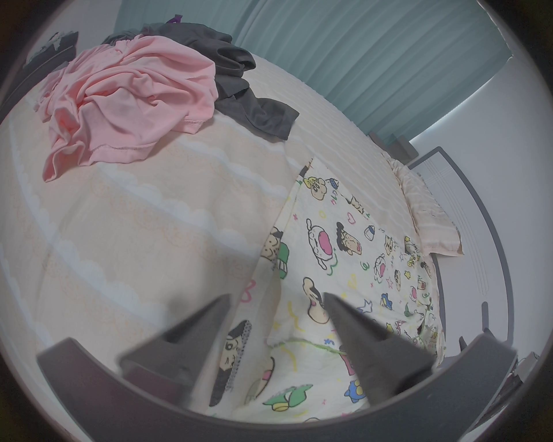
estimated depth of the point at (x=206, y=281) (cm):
9.7
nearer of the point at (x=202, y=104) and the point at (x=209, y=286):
point at (x=209, y=286)
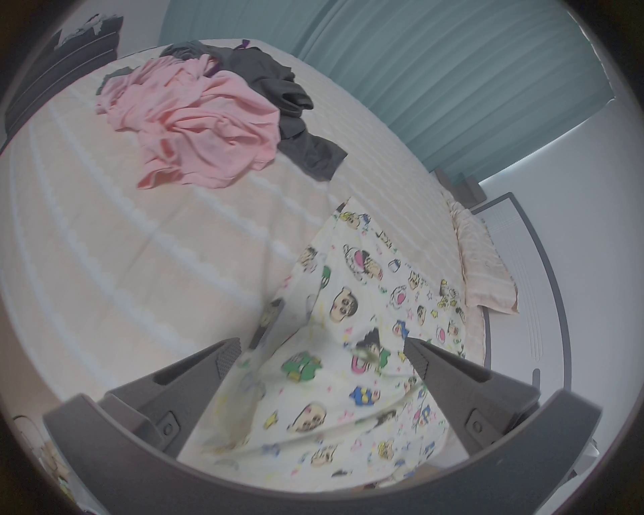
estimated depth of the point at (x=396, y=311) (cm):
30.1
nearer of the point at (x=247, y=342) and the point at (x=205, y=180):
point at (x=247, y=342)
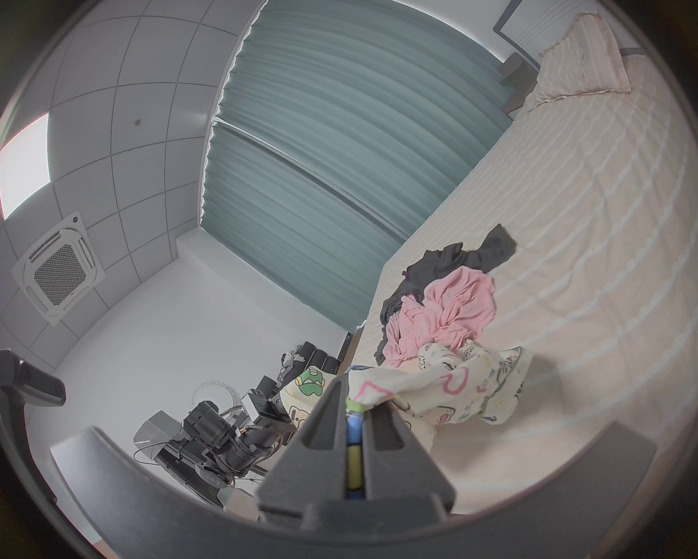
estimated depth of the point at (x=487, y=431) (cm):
20.7
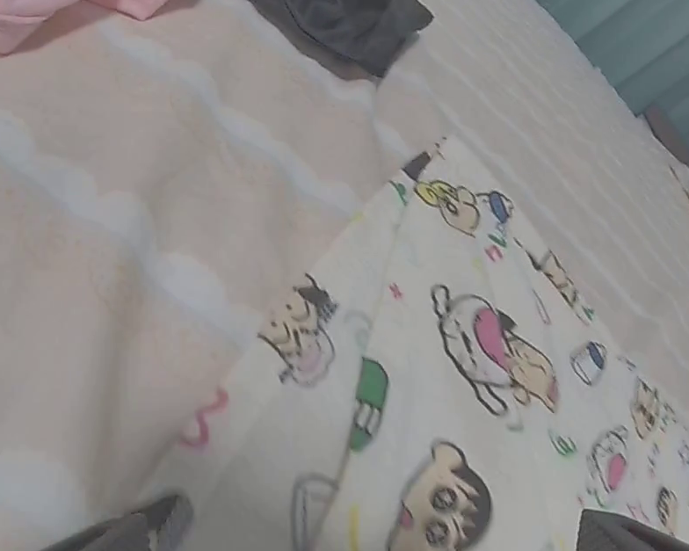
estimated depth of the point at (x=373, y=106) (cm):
25.2
